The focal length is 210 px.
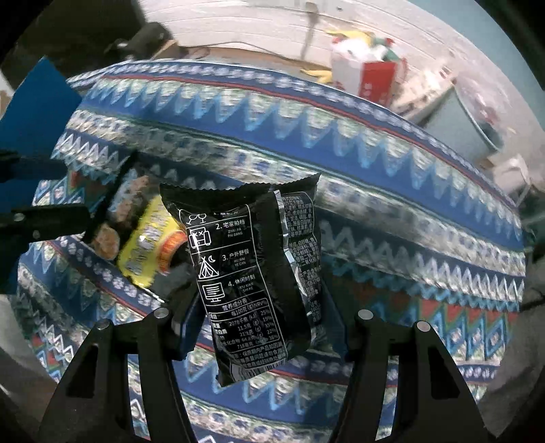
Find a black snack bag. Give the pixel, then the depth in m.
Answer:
(252, 269), 0.091 m

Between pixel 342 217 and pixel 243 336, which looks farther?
pixel 342 217

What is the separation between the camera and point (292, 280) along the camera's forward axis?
0.09 meters

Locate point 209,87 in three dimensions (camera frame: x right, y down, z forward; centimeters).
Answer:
(-5.1, -12.4, 16.1)

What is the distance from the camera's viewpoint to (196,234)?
0.289 ft

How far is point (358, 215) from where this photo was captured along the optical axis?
152 mm

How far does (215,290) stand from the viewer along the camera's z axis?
0.281 ft

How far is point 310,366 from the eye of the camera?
13.0cm

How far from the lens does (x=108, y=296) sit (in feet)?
0.44

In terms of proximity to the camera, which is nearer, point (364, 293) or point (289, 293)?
point (289, 293)

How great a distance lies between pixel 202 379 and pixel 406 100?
2.501 ft

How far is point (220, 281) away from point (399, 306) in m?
0.15

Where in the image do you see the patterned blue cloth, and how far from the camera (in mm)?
[374, 163], 150 mm

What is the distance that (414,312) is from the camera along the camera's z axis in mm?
135

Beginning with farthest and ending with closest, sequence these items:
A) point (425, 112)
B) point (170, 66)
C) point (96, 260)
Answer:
point (425, 112), point (170, 66), point (96, 260)

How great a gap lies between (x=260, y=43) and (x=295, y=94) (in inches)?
27.26

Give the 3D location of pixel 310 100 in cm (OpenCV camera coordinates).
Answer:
(3.8, -10.2, 15.2)

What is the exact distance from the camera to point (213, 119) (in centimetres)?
16.2
